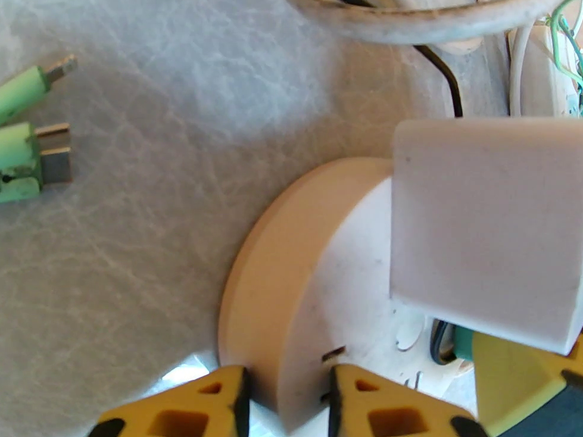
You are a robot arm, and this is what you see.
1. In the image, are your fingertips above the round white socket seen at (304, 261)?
No.
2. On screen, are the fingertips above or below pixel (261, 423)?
The fingertips appear above pixel (261, 423) in the picture.
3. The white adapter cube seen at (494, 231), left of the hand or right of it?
Right, judging by the image.
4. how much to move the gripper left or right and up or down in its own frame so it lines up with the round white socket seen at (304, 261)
Shift 12 millimeters to the right and 27 millimeters up.
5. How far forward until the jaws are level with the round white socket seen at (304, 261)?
That'd be 6 millimeters.
